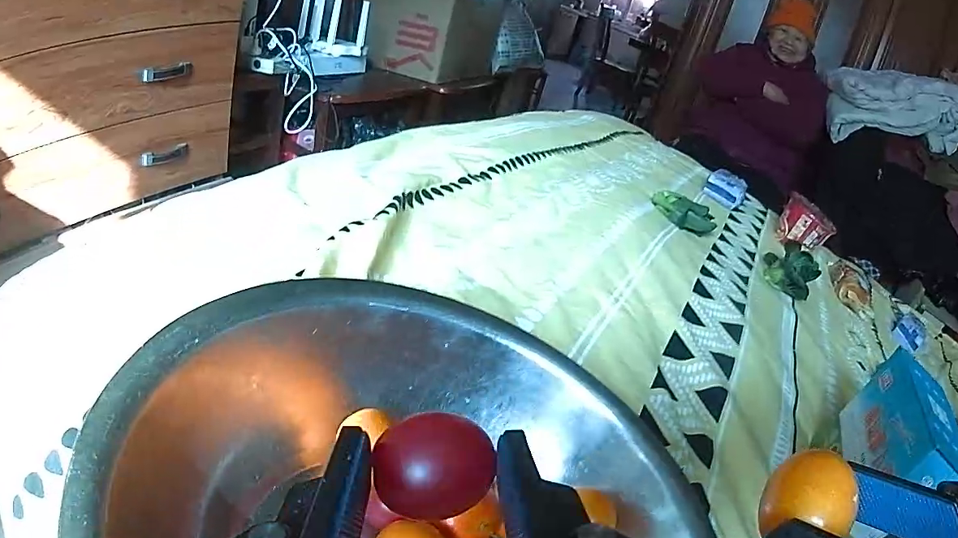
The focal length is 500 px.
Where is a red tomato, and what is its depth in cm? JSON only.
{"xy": [433, 466], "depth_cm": 10.8}
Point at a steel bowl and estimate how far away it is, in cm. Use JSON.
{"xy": [230, 407], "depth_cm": 20.0}
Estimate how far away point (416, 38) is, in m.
1.336
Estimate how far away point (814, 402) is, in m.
0.455
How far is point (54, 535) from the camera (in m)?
0.181
